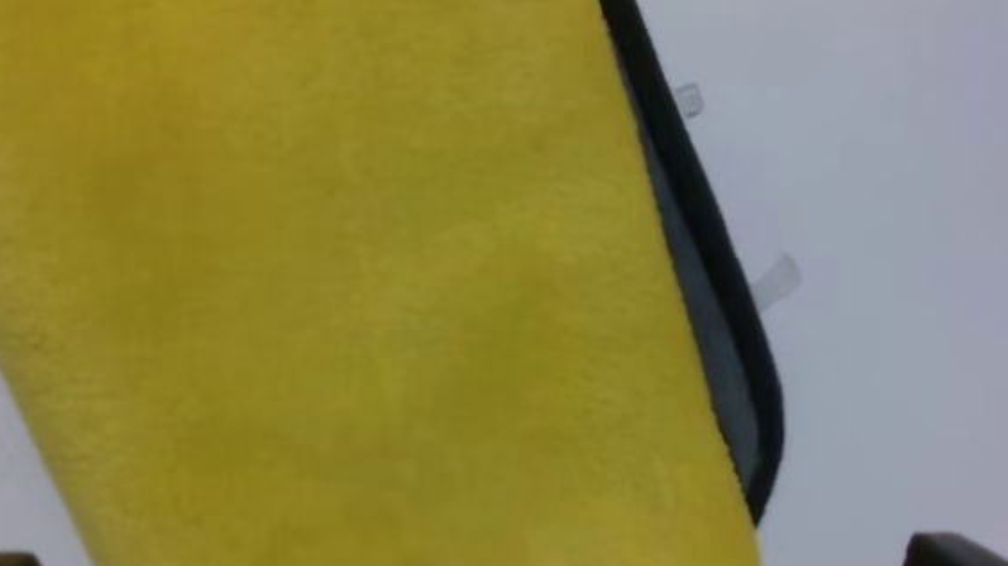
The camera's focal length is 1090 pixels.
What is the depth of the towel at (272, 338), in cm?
20.3
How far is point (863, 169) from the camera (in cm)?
26.5
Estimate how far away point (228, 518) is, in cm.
19.5
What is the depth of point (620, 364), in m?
0.211
